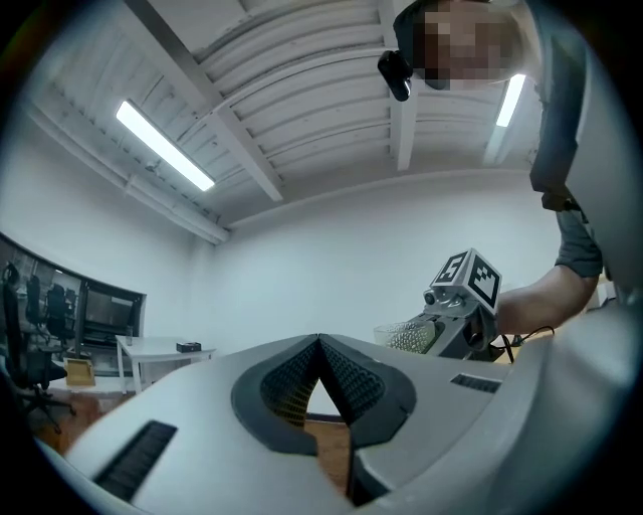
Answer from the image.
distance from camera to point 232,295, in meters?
Point 232,295 sits about 1.968 meters away.
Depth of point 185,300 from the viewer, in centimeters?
Roughly 200.4 centimeters from the viewpoint.
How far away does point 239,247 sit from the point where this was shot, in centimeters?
Its depth is about 223.9 centimeters.
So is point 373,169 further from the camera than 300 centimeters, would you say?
no
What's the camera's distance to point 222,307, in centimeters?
I'd say 195.5 centimeters.
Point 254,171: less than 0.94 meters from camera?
no
